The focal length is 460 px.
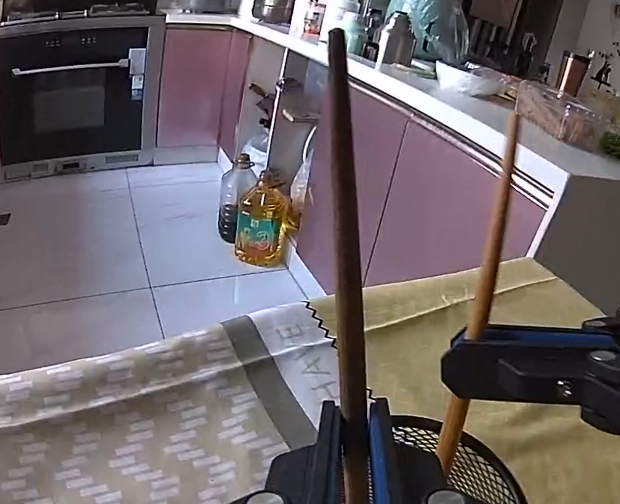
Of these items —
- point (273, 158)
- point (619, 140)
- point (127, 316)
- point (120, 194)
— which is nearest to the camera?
point (619, 140)

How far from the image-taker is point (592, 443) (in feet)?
0.97

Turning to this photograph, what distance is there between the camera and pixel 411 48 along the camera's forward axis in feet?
4.09

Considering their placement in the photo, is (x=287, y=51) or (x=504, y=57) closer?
(x=287, y=51)

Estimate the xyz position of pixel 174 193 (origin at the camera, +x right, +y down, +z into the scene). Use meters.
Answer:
(-0.640, -0.284, 2.106)

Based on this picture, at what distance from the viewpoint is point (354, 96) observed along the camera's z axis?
1.17 m

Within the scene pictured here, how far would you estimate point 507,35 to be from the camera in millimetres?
3240

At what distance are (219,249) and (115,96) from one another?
995mm

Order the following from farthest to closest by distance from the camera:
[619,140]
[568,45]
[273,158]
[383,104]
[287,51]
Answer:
[568,45]
[273,158]
[287,51]
[383,104]
[619,140]

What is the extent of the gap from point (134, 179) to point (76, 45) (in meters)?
0.74

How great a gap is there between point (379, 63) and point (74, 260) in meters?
1.26

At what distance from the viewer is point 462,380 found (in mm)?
130

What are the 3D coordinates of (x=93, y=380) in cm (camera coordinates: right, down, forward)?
(-14.2, 8.0, 26.7)

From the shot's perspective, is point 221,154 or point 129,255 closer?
point 129,255

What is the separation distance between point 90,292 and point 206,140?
3.912 feet

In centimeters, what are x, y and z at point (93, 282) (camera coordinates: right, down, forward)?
(-76.8, 9.1, 149.8)

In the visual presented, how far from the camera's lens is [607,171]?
721 mm

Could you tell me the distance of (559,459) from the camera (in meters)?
0.28

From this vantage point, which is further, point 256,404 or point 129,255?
point 129,255

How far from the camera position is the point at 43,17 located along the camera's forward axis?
1.69 m

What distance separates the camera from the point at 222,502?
0.750ft

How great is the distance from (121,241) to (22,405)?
1.60 metres

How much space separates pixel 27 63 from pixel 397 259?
1.89 metres
